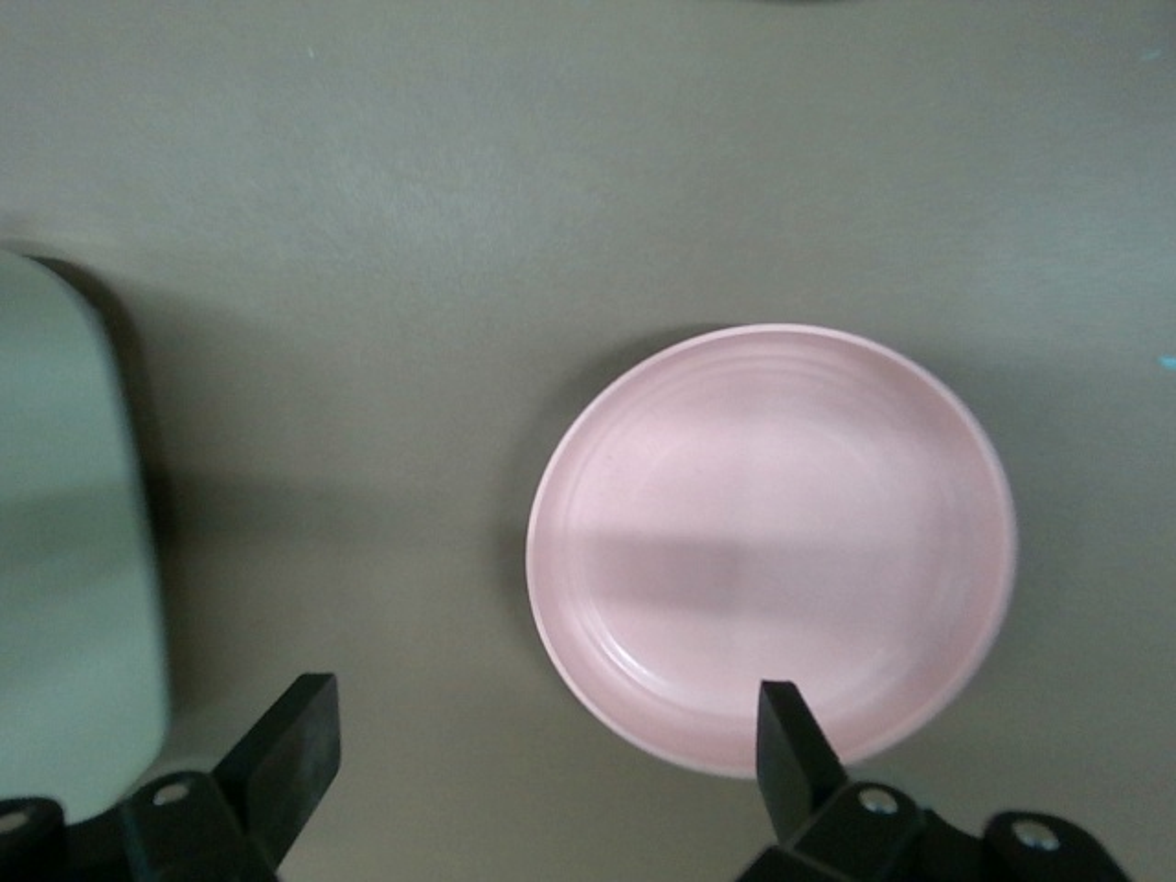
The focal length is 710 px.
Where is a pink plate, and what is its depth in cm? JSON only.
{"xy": [772, 542], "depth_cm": 31.7}
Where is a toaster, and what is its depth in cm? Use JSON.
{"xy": [74, 552], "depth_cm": 26.9}
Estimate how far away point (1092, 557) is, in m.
0.314
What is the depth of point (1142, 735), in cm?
33.2
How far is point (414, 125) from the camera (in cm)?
28.3
